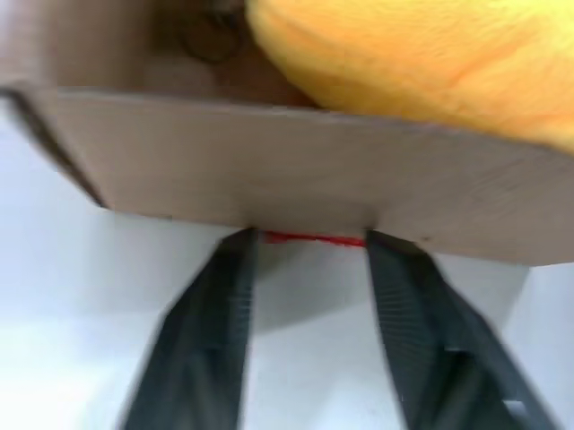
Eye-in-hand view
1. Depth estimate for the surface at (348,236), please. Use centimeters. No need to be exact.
Around 11 centimeters.
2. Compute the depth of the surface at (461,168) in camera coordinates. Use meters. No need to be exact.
Around 0.07 meters.
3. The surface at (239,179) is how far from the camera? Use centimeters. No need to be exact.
Around 7 centimeters.
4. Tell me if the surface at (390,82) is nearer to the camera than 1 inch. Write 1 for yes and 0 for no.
0
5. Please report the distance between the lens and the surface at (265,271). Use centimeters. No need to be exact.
Around 10 centimeters.
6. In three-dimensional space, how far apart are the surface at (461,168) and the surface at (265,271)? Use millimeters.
Around 58 millimeters.
